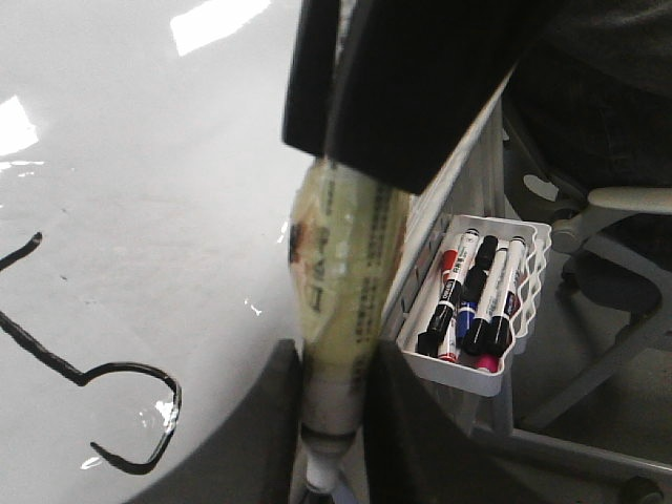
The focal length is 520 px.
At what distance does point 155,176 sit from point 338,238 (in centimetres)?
15.5

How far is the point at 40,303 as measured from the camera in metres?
0.176

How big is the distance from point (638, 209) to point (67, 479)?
2.164ft

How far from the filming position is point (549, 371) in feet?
3.826

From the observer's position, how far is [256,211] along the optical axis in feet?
0.806

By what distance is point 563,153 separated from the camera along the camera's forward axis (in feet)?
2.252

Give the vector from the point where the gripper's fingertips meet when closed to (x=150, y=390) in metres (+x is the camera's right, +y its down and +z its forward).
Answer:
(-0.065, 0.023, 0.067)

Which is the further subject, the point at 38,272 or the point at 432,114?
the point at 38,272

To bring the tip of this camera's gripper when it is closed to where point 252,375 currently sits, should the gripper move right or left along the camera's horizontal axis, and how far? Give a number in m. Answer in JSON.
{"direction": "left", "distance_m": 0.033}

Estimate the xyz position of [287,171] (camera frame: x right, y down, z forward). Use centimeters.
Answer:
(-2.6, -3.1, 26.9)

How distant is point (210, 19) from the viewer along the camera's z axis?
28.9cm

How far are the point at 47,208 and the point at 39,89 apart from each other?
0.176ft

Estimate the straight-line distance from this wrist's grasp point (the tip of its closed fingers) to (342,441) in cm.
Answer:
1.4

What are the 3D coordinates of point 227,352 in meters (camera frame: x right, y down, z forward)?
(-0.043, 0.048, 0.206)

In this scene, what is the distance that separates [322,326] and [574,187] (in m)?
0.683

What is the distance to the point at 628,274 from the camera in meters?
0.734

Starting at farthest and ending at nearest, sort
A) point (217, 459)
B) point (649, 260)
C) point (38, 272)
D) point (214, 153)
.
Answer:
point (649, 260)
point (214, 153)
point (38, 272)
point (217, 459)

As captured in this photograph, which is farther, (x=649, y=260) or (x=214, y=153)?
(x=649, y=260)

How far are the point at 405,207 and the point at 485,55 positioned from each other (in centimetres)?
2.9

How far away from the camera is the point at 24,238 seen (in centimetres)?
18.2

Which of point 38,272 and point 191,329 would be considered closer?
point 38,272

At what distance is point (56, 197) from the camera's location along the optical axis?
0.195 m

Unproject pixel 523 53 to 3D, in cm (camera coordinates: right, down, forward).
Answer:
(3.0, -2.9, 8.4)

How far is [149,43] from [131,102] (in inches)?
1.58

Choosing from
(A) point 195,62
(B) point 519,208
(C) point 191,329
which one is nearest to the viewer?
(C) point 191,329

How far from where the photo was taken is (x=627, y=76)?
54.2 cm

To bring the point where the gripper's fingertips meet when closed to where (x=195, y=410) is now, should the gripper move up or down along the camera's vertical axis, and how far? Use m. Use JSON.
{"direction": "down", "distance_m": 0.032}
